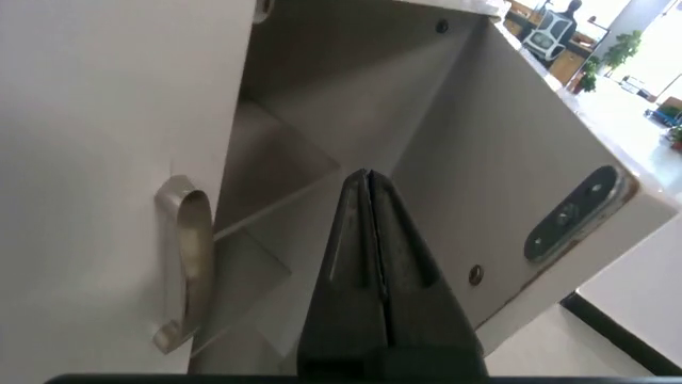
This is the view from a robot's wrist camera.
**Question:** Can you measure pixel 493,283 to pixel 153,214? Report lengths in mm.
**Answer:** 120

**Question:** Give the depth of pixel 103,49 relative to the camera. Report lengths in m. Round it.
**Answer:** 0.07

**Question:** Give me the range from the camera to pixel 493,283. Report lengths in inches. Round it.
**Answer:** 5

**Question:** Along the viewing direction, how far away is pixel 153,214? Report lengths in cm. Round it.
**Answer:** 11

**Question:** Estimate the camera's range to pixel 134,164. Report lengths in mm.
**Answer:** 95

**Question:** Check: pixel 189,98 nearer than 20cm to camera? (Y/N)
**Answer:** Y

